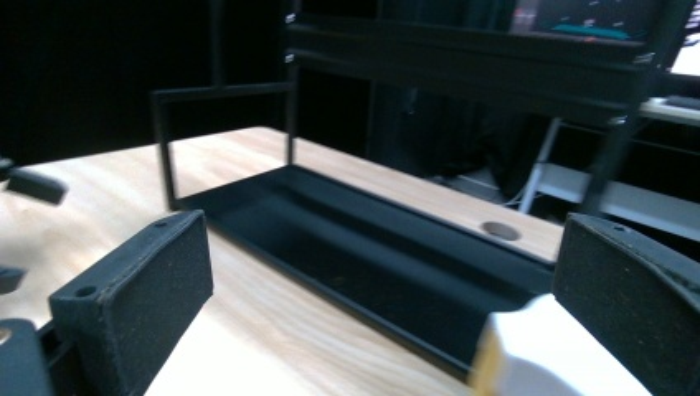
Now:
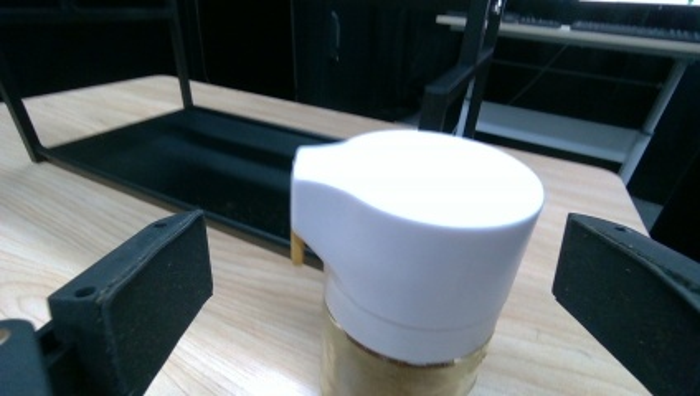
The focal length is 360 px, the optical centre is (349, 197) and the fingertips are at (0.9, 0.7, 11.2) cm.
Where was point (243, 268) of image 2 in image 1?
[356, 349]
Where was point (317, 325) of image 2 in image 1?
out of view
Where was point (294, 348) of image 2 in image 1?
out of view
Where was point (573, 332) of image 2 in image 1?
out of view
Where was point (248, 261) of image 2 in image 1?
[360, 342]
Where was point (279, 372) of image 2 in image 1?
out of view
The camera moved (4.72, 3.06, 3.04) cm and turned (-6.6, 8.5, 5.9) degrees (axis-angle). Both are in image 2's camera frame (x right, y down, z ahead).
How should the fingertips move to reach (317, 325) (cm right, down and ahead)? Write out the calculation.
Same point in image 1: out of view, so can't triangulate
Estimated depth: about 23.2 cm
Right of the camera = (x - centre x) * depth / focal length = (317 - 349) * 23.2 / 360 = -2.1 cm
Down from the camera = (y - centre y) * depth / focal length = (325 - 197) * 23.2 / 360 = 8.2 cm
From the fingertips = (right, down, depth) - fingertips = (-2.1, 8.2, 23.2) - (0.9, 0.7, 11.2) = (-3.0, 7.5, 12.0) cm
Would closing now pinch that exact spot? no
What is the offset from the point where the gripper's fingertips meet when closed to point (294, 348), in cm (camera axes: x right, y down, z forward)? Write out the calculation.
Same point in image 1: out of view, so can't triangulate
Estimated depth: about 21.6 cm
Right of the camera = (x - centre x) * depth / focal length = (294 - 349) * 21.6 / 360 = -3.3 cm
Down from the camera = (y - centre y) * depth / focal length = (348 - 197) * 21.6 / 360 = 9.1 cm
From the fingertips = (right, down, depth) - fingertips = (-3.3, 9.1, 21.6) - (0.9, 0.7, 11.2) = (-4.2, 8.4, 10.4) cm
Would closing now pinch that exact spot? no
